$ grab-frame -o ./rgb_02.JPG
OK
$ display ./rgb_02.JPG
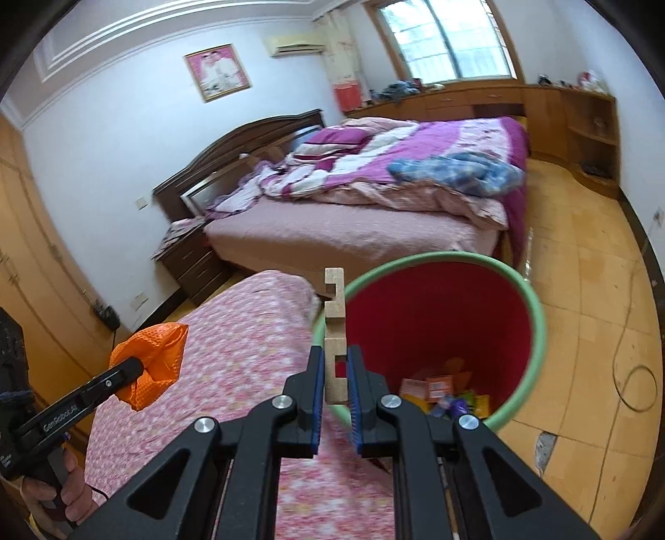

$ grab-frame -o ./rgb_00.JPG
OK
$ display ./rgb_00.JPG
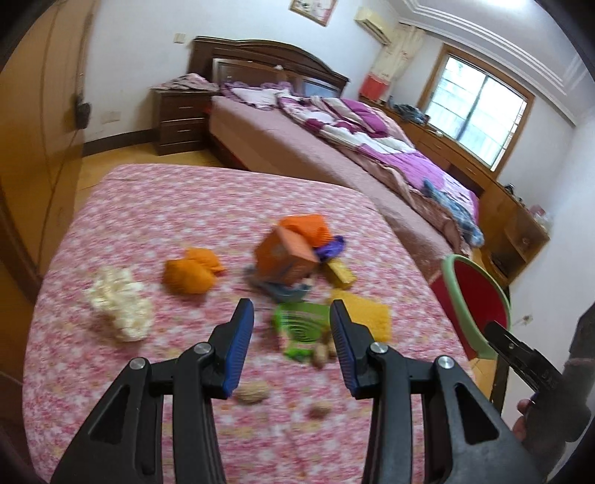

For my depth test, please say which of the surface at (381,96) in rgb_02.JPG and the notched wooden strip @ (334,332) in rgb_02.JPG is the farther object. The surface at (381,96) in rgb_02.JPG
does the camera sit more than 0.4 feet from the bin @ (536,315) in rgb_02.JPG Yes
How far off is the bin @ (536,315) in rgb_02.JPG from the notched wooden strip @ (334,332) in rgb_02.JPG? 0.6 feet
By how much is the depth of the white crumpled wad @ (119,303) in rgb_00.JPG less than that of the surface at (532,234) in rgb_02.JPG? 2.9 feet
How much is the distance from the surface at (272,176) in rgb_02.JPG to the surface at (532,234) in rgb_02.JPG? 6.1 feet
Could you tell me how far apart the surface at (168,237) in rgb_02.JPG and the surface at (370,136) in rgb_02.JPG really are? 5.6 feet
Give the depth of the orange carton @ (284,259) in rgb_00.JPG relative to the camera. 0.7 feet
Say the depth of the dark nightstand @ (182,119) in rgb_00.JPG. 4.5 feet
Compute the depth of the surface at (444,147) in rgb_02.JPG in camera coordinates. 3.2 feet
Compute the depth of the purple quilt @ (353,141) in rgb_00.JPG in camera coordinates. 3.5 feet
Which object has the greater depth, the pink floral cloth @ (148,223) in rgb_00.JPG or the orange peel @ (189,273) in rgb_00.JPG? The pink floral cloth
